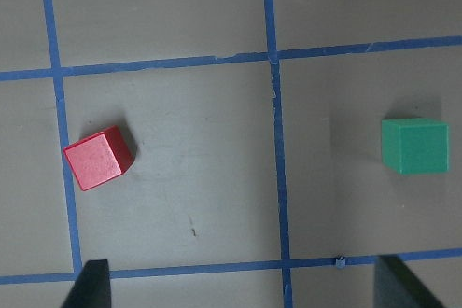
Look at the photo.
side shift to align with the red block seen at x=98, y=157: 12 centimetres left.
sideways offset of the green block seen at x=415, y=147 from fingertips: 19 centimetres right.
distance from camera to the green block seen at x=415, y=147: 43 centimetres.
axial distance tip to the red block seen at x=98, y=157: 28 centimetres.
